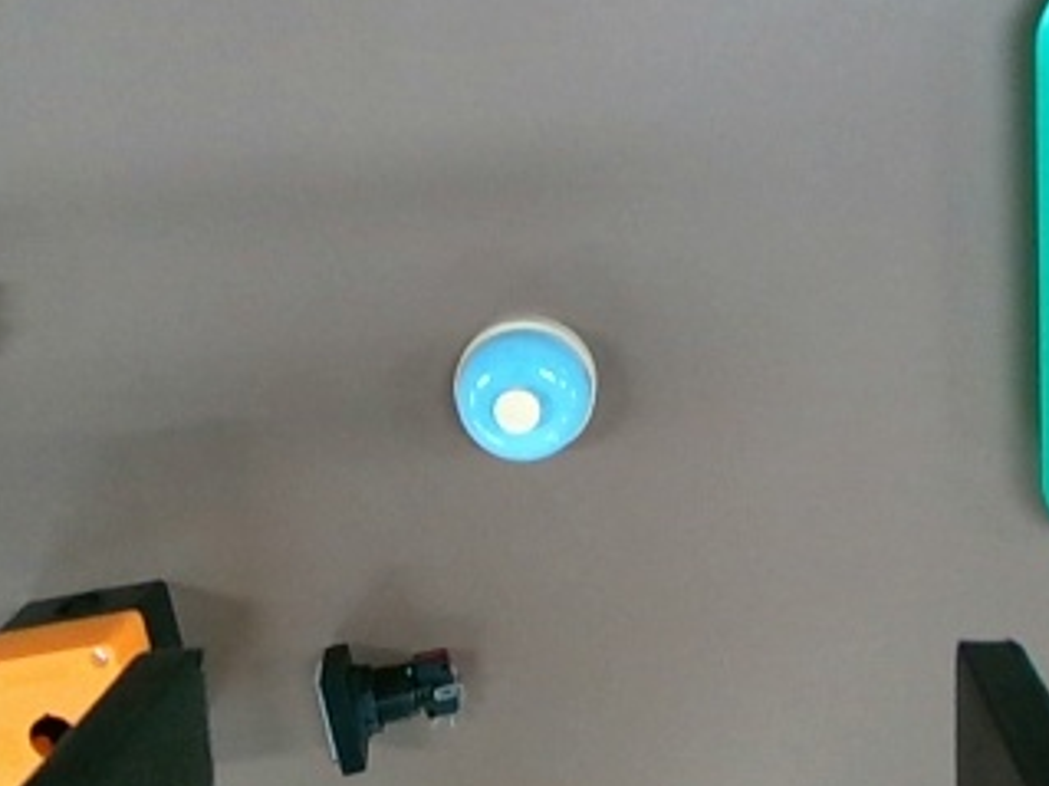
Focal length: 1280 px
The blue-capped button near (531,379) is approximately 60 millimetres in width.
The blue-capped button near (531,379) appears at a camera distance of 549 millimetres.
